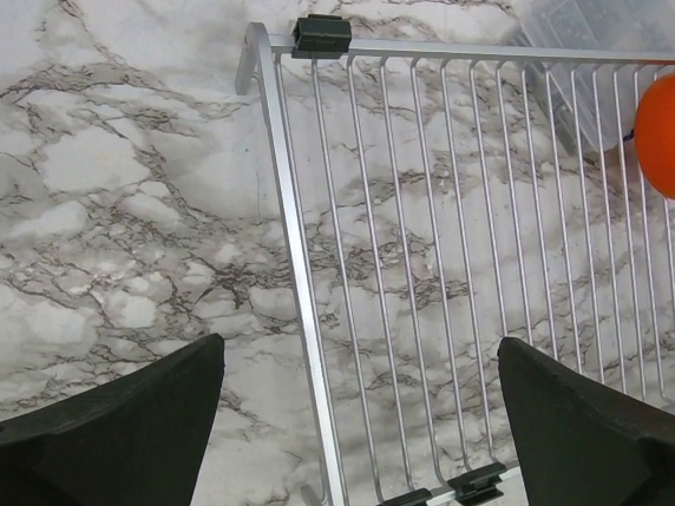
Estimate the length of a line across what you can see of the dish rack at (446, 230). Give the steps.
Real span ≈ 30.7 cm
Edges: (493, 45), (495, 497)
Apparent span = √((495 - 493)² + (497 - 45)²) = 452 px
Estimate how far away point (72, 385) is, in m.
0.287
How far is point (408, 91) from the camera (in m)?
0.370
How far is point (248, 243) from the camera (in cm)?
32.5
